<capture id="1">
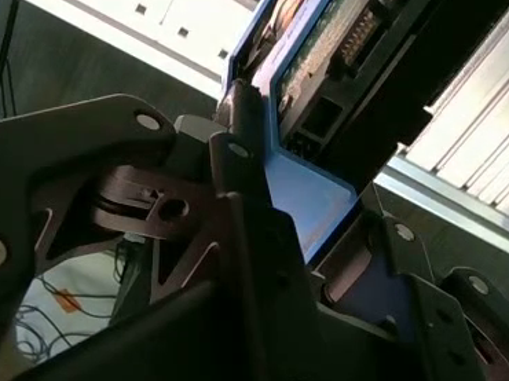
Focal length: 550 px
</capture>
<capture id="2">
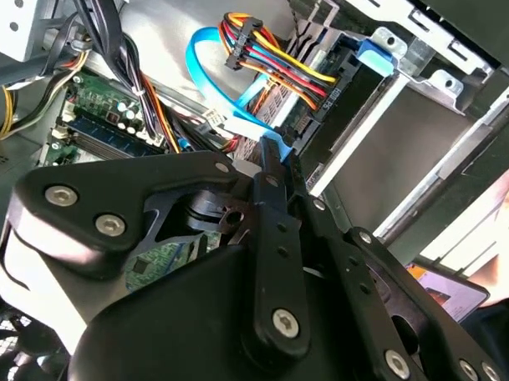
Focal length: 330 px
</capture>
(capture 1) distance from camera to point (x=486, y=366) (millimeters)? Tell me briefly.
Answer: About 110 millimetres.
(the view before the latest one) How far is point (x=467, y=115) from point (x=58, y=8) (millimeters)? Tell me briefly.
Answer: Roughly 378 millimetres.
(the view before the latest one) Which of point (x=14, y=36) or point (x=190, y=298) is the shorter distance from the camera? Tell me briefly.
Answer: Point (x=190, y=298), I think.
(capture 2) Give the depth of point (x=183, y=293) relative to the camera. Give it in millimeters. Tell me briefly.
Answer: That's 68 millimetres.
